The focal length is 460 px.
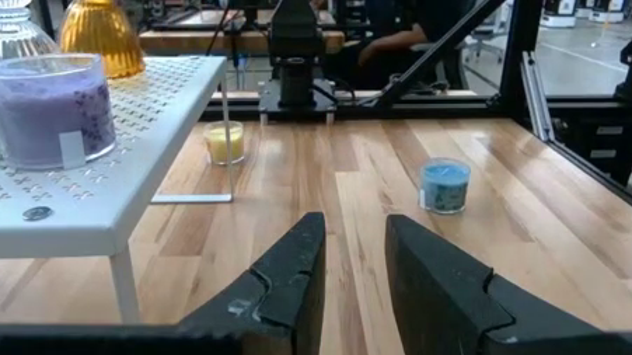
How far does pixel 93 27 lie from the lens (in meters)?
0.33

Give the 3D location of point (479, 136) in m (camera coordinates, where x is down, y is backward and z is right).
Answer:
(-0.063, -0.699, 0.254)

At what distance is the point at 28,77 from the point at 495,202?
1.506 ft

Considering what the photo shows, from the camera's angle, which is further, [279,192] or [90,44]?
[279,192]

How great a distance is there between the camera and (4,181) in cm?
19.3

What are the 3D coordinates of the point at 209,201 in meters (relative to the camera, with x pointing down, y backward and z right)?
(0.026, -0.503, -0.117)

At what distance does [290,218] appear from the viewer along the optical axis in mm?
472

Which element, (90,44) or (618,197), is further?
(618,197)

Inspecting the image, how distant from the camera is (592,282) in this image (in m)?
0.39

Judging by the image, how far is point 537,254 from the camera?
420mm

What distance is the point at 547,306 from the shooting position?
6.3 cm

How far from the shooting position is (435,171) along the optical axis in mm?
490

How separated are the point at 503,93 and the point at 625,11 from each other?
11.367 ft

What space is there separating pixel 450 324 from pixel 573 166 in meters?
0.63

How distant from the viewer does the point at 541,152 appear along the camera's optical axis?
0.65 metres

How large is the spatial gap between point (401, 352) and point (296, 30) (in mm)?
515

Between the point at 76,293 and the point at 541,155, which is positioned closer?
the point at 76,293
